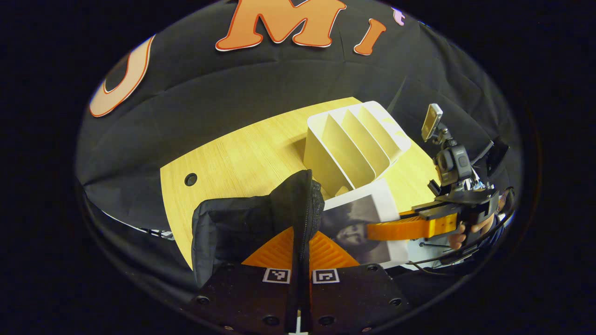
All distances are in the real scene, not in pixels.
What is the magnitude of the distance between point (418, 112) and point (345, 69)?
79.3 cm

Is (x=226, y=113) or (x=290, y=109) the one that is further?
(x=290, y=109)

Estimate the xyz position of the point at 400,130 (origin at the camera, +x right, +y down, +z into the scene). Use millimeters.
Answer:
(418, -189, 482)

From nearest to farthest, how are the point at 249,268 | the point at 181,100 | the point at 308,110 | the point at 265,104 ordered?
the point at 249,268 < the point at 181,100 < the point at 265,104 < the point at 308,110

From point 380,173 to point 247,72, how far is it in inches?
22.84

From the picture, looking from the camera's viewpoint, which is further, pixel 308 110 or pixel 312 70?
pixel 308 110

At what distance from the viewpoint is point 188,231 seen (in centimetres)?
36.1

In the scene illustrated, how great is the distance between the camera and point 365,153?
47.9cm

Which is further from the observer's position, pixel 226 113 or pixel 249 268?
pixel 226 113

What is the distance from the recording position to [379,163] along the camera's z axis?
45.1cm

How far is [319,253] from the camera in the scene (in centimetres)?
9.1

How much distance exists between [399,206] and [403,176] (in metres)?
0.174

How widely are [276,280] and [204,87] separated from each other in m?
0.510

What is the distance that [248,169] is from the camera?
0.509m

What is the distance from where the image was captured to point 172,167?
1.590ft

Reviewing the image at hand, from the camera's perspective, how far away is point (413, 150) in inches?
26.03

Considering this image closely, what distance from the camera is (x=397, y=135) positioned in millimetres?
493

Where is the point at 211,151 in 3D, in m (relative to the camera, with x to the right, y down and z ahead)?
(-0.358, -0.089, 0.539)

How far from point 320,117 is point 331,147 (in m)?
0.129

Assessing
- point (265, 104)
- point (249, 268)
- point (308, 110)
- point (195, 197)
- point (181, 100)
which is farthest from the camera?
point (308, 110)

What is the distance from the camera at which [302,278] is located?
0.213 ft

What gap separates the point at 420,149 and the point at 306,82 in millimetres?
776

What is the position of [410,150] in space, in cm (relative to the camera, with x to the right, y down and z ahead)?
(63.9, -13.4, 65.8)
